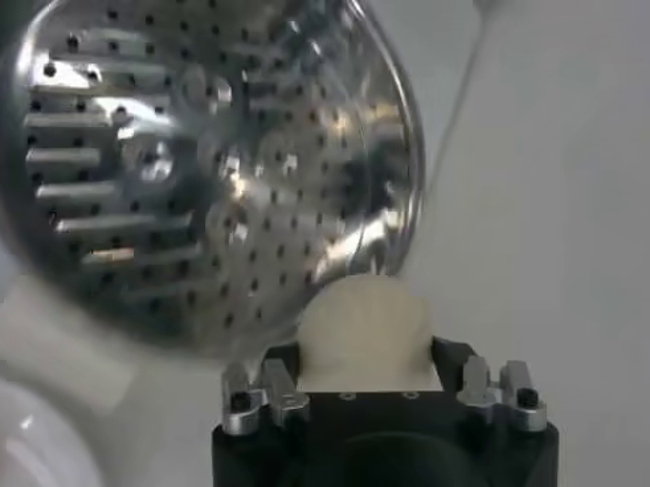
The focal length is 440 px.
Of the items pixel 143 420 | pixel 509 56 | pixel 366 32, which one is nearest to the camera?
pixel 366 32

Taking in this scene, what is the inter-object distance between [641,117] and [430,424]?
467 millimetres

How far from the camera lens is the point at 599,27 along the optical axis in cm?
49.7

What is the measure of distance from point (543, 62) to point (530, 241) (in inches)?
9.81

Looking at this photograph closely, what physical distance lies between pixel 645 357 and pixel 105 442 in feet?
1.738

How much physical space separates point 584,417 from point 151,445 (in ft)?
1.375

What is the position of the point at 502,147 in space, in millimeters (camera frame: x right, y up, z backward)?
(226, 122, -545)

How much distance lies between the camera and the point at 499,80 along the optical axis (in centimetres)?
60.9

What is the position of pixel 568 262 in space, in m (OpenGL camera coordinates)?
(0.259, -0.020, -0.447)

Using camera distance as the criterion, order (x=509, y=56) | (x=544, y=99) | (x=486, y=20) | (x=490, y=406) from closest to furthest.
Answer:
(x=490, y=406) < (x=544, y=99) < (x=509, y=56) < (x=486, y=20)

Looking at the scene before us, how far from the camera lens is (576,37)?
0.520 metres

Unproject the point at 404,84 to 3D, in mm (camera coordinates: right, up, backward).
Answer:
(69, 138, -377)

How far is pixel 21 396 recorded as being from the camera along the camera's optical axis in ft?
1.241

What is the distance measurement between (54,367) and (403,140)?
370mm

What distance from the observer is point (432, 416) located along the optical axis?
5.85 inches

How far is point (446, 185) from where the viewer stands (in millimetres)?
603

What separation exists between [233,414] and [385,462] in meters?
0.054

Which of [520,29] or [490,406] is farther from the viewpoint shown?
[520,29]

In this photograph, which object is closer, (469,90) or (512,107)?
(512,107)

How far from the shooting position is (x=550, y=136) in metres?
0.497

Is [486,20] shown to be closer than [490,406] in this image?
No

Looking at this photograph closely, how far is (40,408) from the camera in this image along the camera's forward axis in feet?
1.259

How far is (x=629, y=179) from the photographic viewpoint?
0.439m
